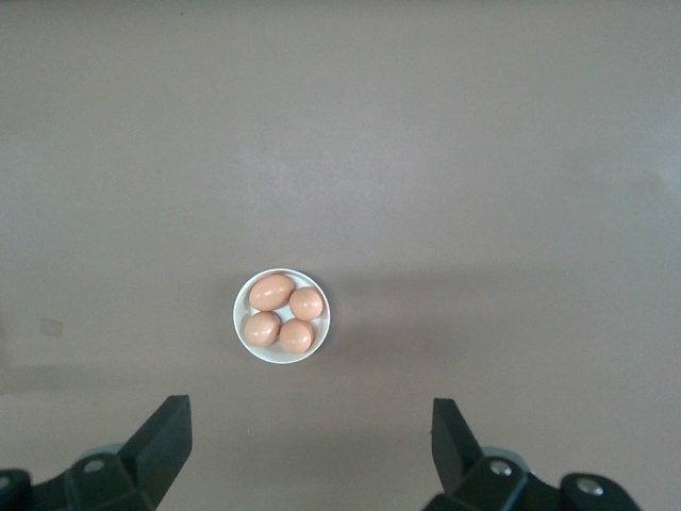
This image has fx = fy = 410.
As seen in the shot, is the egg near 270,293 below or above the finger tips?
The egg near 270,293 appears above the finger tips in the shot.

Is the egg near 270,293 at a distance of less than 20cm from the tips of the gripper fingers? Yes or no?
no

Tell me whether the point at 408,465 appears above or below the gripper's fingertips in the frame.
In the frame, the point at 408,465 is below the gripper's fingertips.

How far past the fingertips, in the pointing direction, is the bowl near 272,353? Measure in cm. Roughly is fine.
34cm ahead.

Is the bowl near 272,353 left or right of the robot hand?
Easy: left.

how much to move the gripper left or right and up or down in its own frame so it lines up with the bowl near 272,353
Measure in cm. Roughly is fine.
Move the gripper 7cm left and 10cm down.

